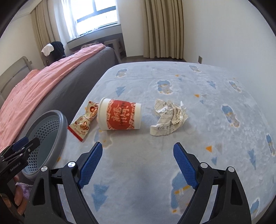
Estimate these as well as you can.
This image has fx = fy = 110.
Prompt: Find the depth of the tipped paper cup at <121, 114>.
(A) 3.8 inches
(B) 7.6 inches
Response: (B) 7.6 inches

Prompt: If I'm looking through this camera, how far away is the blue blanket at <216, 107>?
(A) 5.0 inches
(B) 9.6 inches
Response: (B) 9.6 inches

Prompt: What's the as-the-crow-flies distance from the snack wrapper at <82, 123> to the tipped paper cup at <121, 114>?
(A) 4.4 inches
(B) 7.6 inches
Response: (A) 4.4 inches

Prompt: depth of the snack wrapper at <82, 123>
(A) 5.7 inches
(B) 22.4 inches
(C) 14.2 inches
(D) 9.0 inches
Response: (D) 9.0 inches

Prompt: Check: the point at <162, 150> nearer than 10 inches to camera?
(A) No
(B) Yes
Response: (B) Yes

